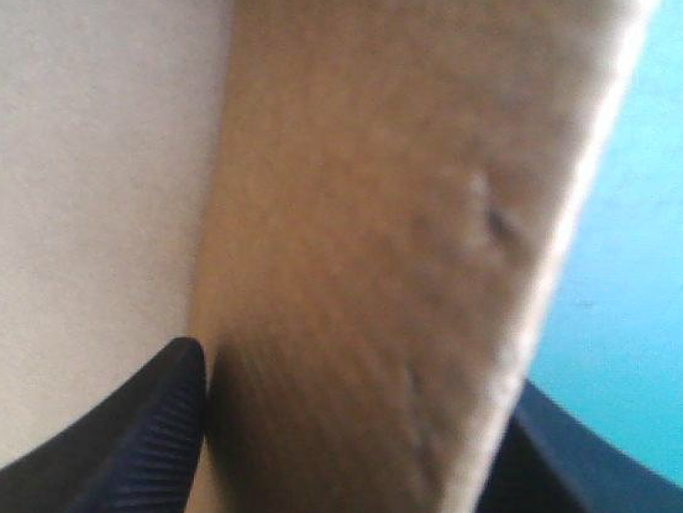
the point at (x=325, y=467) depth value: 4 inches
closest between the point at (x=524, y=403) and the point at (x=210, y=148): the point at (x=524, y=403)
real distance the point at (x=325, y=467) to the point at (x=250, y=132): 3 inches
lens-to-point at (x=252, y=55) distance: 5 inches
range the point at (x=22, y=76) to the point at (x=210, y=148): 2 inches
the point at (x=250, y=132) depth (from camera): 5 inches
